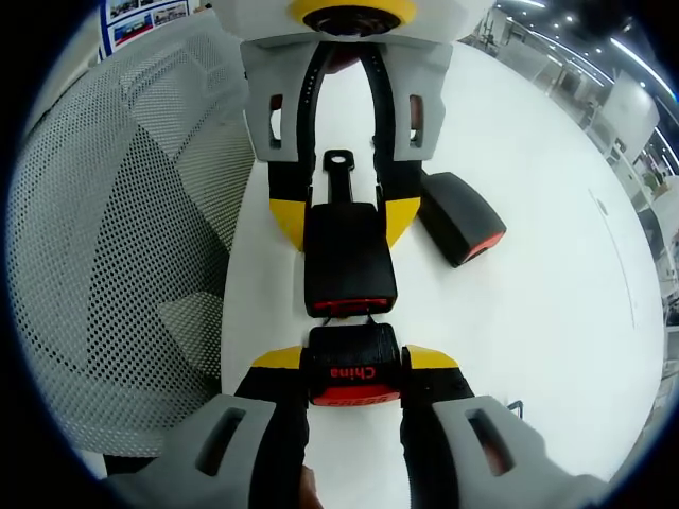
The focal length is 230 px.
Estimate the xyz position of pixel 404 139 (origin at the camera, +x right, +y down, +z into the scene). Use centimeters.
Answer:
(2.9, -5.7, 9.8)

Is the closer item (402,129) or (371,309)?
(402,129)

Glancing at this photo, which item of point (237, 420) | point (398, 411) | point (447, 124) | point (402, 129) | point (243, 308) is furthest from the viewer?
point (447, 124)

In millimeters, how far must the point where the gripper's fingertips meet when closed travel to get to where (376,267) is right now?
56

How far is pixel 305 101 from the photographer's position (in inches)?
3.31

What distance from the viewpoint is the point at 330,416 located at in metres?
0.113

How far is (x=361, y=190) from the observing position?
194 mm

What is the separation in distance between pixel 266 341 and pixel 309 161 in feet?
0.366

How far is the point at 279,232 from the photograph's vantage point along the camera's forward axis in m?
0.170

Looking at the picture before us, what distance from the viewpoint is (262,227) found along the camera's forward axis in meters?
0.172

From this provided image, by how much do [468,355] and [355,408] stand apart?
0.284 feet

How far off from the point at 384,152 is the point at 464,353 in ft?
0.465

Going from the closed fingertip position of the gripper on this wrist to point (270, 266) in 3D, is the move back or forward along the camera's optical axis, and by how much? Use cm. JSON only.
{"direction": "forward", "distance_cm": 3.1}

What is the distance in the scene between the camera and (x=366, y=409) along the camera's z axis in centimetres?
11.5

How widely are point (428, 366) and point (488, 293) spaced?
0.109m

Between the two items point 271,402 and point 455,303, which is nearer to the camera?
point 271,402

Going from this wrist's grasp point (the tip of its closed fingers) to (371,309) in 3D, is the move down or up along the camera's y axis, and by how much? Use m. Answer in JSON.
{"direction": "up", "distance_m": 0.031}

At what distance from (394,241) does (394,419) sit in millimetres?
117

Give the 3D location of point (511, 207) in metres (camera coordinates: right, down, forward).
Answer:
(0.193, -0.055, 0.204)

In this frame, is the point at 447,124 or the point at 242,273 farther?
the point at 447,124

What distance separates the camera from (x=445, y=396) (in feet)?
0.205

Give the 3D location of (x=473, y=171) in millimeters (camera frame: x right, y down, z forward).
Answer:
(154, -100, 224)

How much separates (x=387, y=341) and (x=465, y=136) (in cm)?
29.8

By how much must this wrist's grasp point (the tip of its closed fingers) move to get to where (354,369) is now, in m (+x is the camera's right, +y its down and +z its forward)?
(0.001, -0.002, -0.020)

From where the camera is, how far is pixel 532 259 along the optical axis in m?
0.173

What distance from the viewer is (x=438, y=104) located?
0.085m

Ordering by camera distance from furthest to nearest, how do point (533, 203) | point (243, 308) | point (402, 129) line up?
point (533, 203) → point (243, 308) → point (402, 129)
